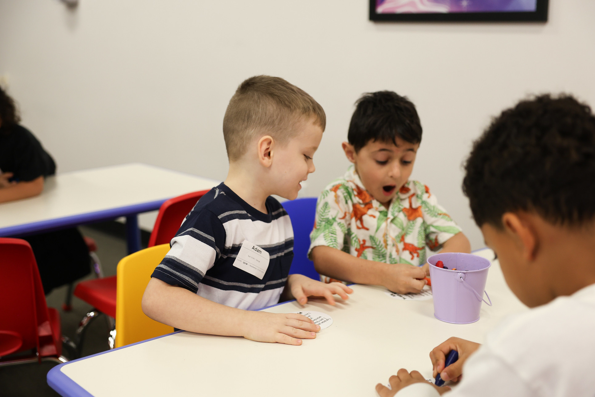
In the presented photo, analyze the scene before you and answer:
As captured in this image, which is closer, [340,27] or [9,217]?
[9,217]

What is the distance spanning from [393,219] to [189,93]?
2.34 m

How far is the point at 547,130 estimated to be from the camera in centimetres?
66

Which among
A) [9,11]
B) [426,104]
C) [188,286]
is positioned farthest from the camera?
[9,11]

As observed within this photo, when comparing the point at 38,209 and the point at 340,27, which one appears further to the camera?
the point at 340,27

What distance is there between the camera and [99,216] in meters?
2.14

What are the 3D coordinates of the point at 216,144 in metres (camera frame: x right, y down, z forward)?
(-0.54, -0.36, 3.54)

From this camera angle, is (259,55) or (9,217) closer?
(9,217)

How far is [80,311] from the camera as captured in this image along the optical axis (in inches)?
121

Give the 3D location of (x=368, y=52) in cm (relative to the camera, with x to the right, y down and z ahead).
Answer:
(37, -75, 270)

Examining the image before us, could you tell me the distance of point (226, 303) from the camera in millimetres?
1279

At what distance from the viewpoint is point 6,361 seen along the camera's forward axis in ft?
5.21

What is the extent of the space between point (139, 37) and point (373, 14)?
6.62ft

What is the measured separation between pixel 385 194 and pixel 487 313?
21.5 inches

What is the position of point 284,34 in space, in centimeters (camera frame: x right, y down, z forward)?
(-8, -95, 305)

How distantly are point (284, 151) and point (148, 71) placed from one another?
9.56 ft

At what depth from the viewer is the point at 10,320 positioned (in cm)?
155

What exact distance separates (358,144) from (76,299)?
238 centimetres

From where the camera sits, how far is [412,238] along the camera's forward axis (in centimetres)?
171

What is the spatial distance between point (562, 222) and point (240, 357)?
2.06 feet

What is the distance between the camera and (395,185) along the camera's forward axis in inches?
65.4

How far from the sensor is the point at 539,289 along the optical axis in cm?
71

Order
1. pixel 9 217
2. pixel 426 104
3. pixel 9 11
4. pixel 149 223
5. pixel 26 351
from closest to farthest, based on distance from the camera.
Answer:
1. pixel 26 351
2. pixel 9 217
3. pixel 426 104
4. pixel 149 223
5. pixel 9 11
